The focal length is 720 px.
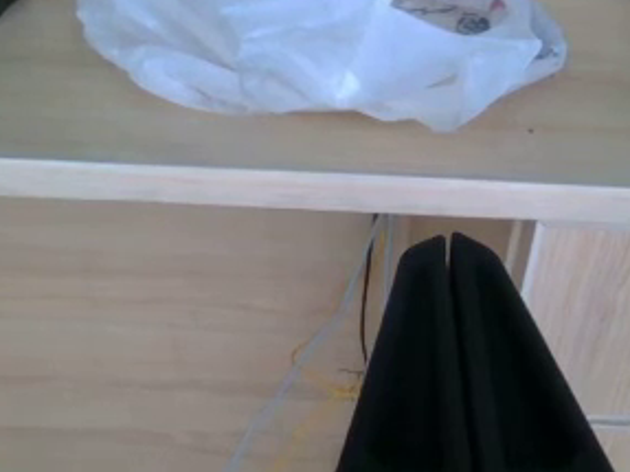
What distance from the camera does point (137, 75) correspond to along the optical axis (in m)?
0.36

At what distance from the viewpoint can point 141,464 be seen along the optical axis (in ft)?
3.68

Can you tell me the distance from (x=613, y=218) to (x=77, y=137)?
0.24m

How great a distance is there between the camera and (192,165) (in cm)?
30.5

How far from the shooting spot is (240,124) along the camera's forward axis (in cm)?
33.9

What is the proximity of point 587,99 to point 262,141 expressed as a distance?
0.596 feet

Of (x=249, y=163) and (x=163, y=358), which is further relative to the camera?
(x=163, y=358)

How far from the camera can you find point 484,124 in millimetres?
350

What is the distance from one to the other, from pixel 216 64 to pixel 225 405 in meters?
0.78

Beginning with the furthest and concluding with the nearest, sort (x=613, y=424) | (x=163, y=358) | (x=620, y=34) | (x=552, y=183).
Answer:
(x=163, y=358) > (x=620, y=34) > (x=613, y=424) > (x=552, y=183)

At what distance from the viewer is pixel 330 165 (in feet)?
1.00

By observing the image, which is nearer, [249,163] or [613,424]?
[249,163]

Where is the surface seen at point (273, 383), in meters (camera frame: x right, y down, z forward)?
(-0.063, 0.213, 1.007)

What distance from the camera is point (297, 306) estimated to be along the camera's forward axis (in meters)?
0.93

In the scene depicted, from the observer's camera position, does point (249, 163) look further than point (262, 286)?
No

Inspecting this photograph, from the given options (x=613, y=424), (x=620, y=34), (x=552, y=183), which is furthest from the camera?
(x=620, y=34)

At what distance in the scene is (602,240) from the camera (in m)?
0.31

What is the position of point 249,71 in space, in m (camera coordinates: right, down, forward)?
(-0.026, -0.062, 0.282)

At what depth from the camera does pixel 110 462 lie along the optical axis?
44.18 inches

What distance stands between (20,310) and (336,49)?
81.0 cm

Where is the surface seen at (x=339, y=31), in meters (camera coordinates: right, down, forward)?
(0.008, -0.073, 0.265)

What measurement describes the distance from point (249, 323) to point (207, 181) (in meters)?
0.66

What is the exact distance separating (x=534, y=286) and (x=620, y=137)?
0.09 m
